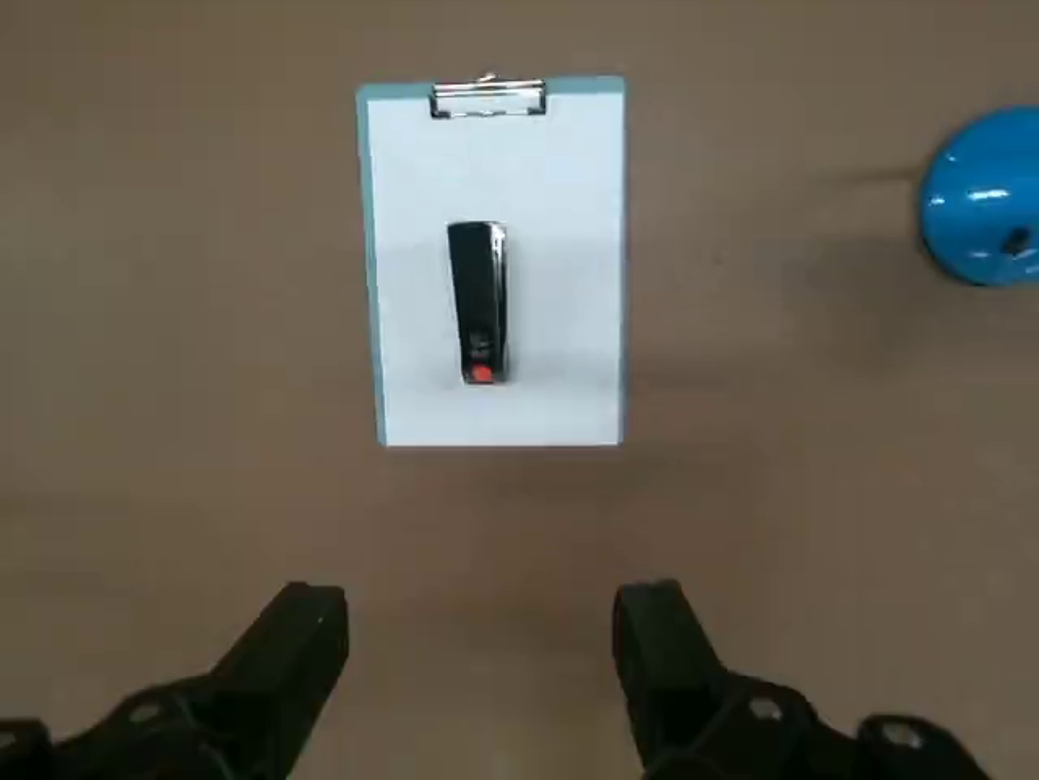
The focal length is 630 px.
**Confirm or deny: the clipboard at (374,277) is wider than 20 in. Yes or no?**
No.

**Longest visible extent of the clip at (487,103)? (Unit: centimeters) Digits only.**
9.5

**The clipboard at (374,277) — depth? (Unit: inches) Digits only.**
21.4

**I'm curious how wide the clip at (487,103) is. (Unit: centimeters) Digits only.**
3.1

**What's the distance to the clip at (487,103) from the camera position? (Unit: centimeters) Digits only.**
50.9

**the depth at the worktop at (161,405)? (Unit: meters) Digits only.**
0.577

